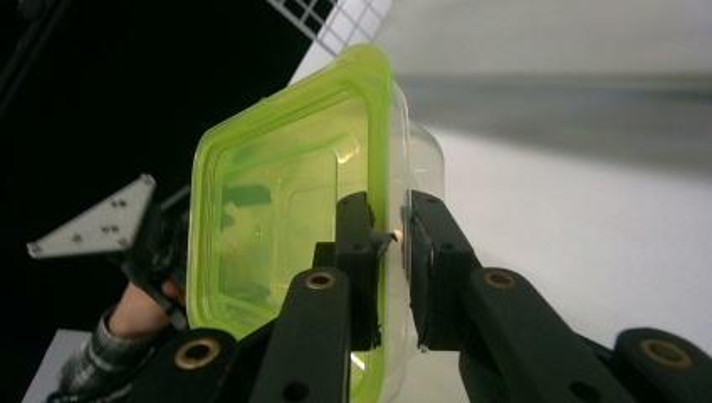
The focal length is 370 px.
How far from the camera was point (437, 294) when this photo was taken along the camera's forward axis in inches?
3.09

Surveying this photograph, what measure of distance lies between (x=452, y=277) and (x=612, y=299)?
0.13 metres

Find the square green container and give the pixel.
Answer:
(277,209)

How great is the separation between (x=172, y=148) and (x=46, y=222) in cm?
38.3

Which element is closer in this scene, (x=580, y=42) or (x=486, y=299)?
(x=486, y=299)

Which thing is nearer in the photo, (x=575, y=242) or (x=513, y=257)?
(x=575, y=242)

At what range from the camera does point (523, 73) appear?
0.746ft

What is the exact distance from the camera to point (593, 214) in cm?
18.0

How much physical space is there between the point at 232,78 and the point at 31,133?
1.741 ft

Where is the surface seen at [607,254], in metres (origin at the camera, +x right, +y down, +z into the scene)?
(0.117, 0.025, 0.169)

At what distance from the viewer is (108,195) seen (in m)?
1.05

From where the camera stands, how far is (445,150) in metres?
0.27

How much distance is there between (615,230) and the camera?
17.0 centimetres

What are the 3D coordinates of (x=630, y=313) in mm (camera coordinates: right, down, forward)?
(117, 48, 154)

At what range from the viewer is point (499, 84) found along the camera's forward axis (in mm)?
251

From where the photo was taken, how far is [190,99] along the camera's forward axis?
42.65 inches

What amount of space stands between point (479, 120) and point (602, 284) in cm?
13.5
